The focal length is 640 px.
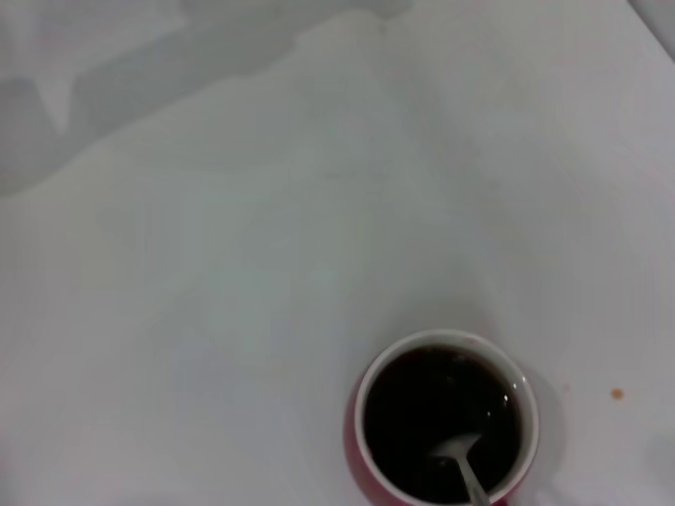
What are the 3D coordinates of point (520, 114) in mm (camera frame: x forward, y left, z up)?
(423, -116, 92)

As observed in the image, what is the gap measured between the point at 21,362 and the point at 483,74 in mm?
342

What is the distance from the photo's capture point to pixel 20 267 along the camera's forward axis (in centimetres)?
39.4

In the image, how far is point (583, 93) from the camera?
1.404ft

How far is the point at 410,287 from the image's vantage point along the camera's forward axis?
381 millimetres

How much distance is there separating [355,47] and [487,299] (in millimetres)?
200

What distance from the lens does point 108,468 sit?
0.348 m

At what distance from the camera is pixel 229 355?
0.369 meters

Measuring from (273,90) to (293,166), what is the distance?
0.200ft

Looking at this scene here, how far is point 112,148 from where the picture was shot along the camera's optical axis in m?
0.423

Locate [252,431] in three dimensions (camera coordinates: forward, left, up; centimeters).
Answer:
(35.3, 5.1, -9.8)

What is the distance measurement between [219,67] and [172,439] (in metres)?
0.248

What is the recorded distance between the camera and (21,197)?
16.20 inches

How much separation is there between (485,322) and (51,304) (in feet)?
0.845

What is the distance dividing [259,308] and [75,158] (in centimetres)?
16.3

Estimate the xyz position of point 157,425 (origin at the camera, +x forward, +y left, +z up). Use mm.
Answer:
(356, 103, -95)

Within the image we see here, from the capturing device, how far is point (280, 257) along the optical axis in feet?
1.282

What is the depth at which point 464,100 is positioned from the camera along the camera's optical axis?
1.407ft
